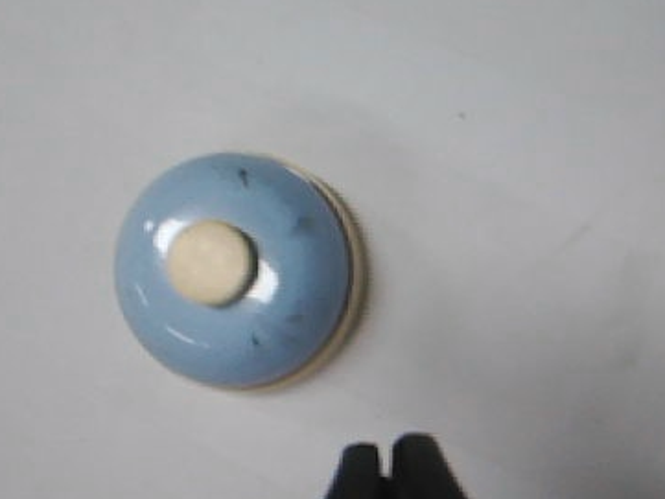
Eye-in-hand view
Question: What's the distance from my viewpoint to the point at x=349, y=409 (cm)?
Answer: approximately 24.5 centimeters

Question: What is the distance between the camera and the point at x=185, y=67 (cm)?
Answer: approximately 26.2 centimeters

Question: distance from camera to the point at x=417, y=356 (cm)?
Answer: approximately 24.5 centimeters

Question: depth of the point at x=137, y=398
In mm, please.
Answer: approximately 253 millimeters

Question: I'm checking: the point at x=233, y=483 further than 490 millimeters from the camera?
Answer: no

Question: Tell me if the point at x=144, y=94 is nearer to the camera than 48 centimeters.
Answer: yes

